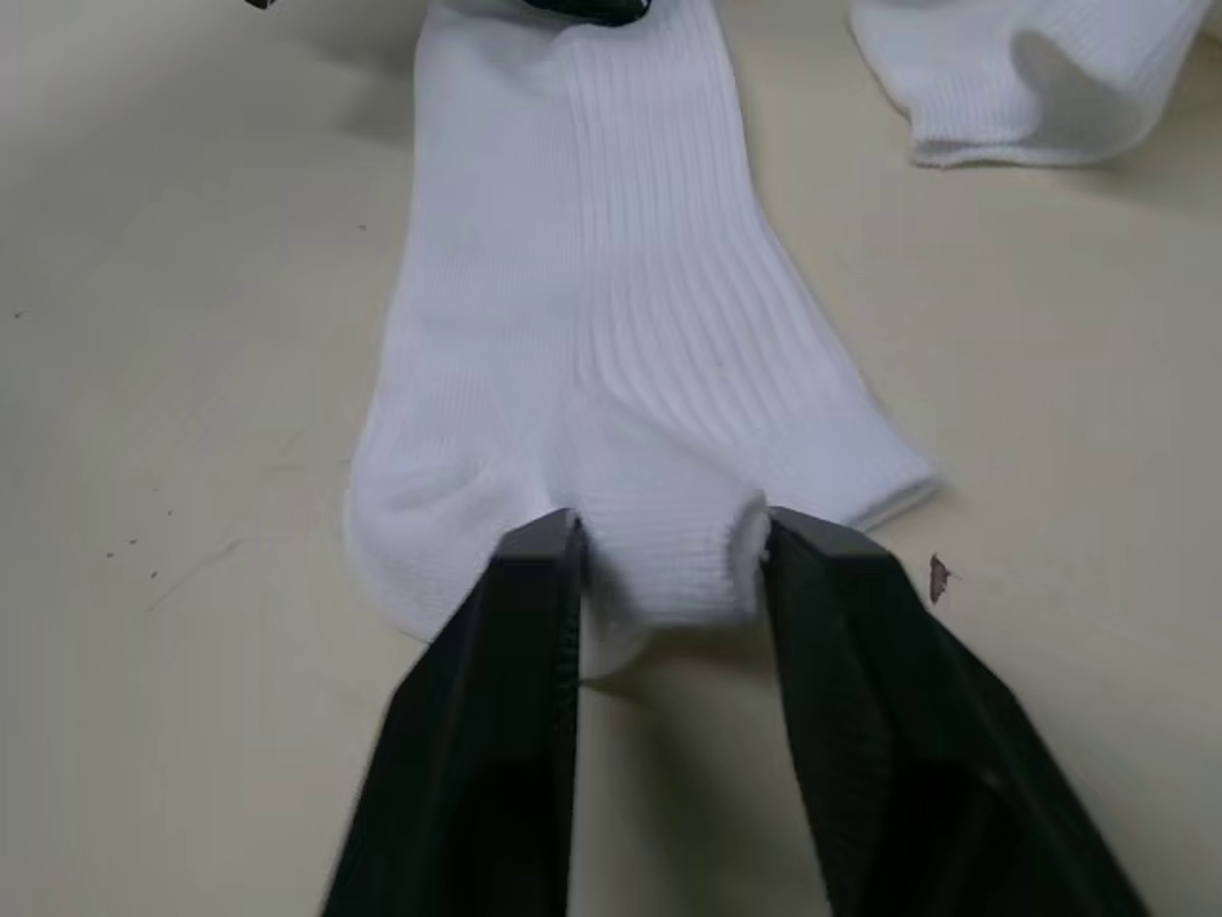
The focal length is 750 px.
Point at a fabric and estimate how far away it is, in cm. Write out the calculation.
Location: (1003, 81)
Opposite edges: (881, 83), (1173, 83)
Size in pixels = 1173 - 881 = 292 px
True size ≈ 5.8 cm
Depth = focal length · true size / size in pixels = 750 · 5.8 / 292 = 14.9 cm
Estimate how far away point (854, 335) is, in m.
0.131
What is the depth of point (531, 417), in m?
0.131
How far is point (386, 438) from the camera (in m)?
0.136
